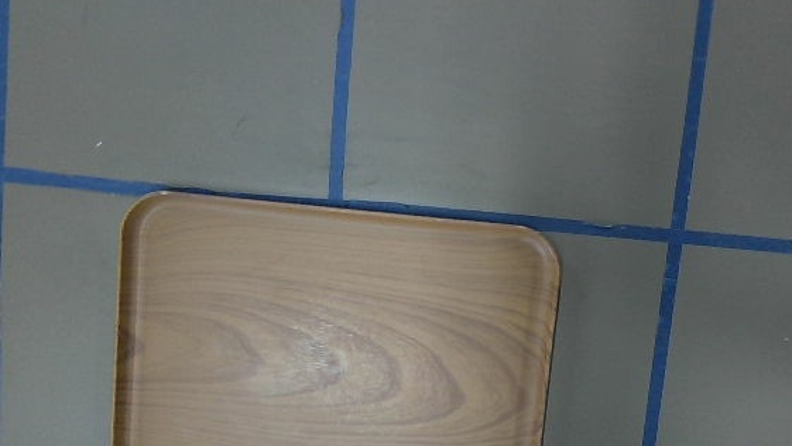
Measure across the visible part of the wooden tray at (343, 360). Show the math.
Real size ~ 31.3 cm
Edge pixels: (118, 338), (547, 381)
Apparent size = sqrt((547 - 118)**2 + (381 - 338)**2) = 431 px
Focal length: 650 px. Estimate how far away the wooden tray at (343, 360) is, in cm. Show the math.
Distance = focal length * real size / apparent size = 650 * 31.3 / 431 = 47.2 cm
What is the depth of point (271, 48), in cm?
45.5
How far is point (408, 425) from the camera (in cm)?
48.3
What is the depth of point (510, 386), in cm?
47.8
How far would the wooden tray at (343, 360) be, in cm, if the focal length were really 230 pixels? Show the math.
Distance = focal length * real size / apparent size = 230 * 31.3 / 431 = 16.7 cm
